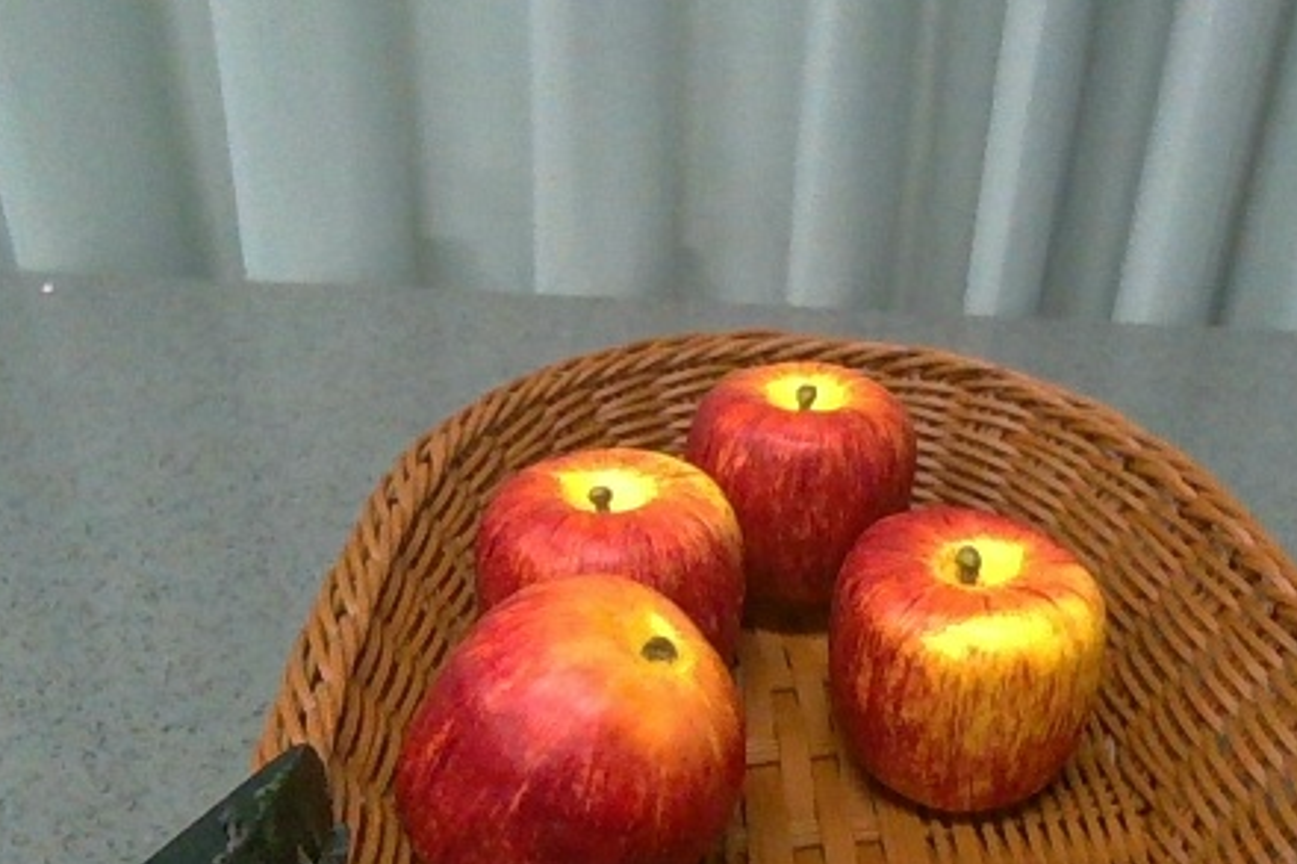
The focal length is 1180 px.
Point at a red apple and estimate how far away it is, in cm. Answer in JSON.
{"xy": [644, 514], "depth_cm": 29.6}
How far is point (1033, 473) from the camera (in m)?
0.391
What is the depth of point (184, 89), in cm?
65.9
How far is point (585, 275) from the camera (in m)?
0.661
